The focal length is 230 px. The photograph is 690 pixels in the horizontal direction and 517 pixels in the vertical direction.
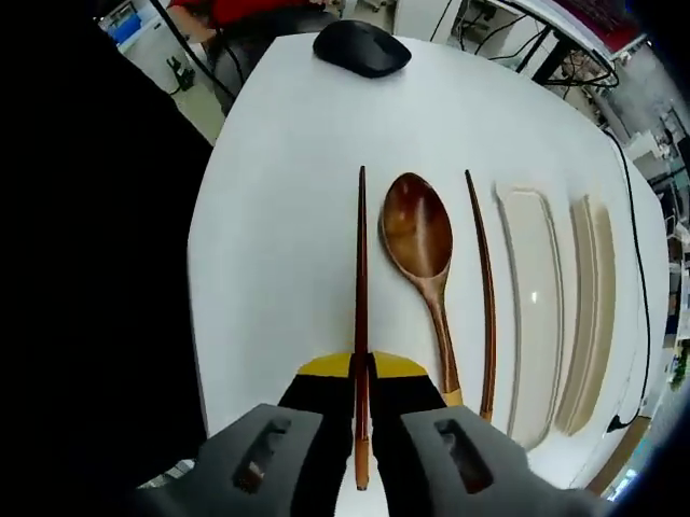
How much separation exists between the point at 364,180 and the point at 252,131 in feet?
0.32

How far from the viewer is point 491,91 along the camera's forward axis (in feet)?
0.53

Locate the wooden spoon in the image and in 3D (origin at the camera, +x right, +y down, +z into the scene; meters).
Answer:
(423,253), at (0.036, 0.001, 0.121)

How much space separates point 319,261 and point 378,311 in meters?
0.04

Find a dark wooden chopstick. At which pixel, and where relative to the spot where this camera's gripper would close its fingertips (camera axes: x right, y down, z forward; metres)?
(361, 311), offset (-0.009, -0.022, -0.004)

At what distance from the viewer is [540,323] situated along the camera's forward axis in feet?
0.41

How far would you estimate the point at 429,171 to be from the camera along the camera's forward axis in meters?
0.14

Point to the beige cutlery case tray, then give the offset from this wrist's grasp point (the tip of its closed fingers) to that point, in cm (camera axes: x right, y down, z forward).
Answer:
[536,311], offset (12.1, -1.1, -0.2)

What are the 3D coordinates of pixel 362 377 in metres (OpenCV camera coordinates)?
(0.003, 0.067, 0.109)

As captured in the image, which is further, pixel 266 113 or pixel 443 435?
pixel 266 113

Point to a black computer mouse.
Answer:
(361,47)

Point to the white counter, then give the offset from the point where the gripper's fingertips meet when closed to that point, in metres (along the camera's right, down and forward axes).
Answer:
(280, 194), offset (-0.059, -0.092, 0.008)

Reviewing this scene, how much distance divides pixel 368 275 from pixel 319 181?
0.07 metres

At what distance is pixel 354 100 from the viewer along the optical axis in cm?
15.1

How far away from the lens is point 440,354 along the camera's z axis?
0.12m

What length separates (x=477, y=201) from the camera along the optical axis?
137 millimetres

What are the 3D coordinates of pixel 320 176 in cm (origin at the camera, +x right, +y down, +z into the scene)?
(-2.3, -4.8, 13.8)

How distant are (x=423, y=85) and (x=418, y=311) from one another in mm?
186

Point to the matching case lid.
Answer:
(595, 301)

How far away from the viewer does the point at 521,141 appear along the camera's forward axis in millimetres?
151

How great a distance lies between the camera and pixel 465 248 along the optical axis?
133mm

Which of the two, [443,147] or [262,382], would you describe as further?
[443,147]

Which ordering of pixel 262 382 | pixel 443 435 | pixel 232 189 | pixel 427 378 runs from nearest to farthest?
pixel 443 435 < pixel 427 378 < pixel 262 382 < pixel 232 189
